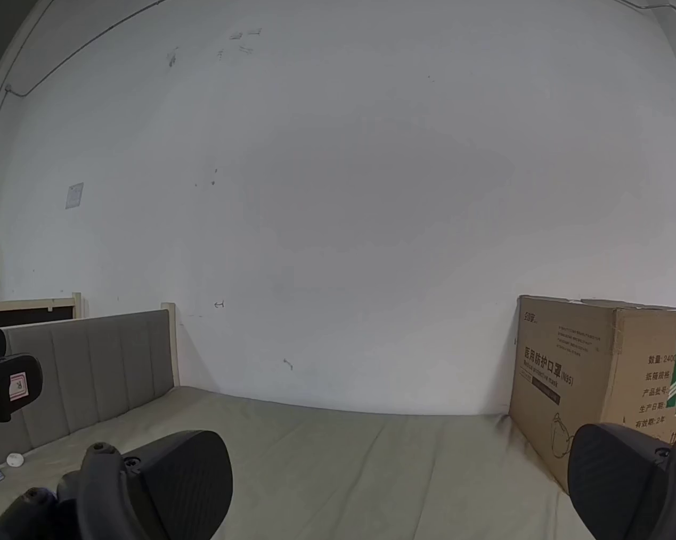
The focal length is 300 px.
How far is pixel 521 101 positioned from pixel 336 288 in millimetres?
1167

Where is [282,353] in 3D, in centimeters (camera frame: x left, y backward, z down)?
(24.1, -123.1, 34.3)

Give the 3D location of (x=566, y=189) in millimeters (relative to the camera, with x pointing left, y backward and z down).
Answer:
(-941, -997, -362)

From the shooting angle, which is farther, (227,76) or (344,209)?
(227,76)

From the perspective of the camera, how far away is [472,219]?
3.579 feet

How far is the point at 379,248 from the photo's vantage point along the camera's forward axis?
1.166m

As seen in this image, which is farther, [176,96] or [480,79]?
[176,96]

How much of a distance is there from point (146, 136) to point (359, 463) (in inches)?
75.72

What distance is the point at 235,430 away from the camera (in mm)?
920

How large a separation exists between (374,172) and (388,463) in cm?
104.6

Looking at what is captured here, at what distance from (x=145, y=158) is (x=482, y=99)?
5.767 feet

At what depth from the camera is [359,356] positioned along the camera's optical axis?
116.3 centimetres

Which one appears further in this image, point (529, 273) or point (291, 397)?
point (291, 397)

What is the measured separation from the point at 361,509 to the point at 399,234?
36.71 inches

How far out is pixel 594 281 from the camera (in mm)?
956

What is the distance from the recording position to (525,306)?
0.991m

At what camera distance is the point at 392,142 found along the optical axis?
3.853ft

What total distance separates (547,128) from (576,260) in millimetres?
605

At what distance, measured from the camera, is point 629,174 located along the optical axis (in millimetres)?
911

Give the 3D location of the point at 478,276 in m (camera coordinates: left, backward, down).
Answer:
(-0.538, -1.078, 0.021)

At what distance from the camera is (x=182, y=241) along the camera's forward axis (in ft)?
4.465
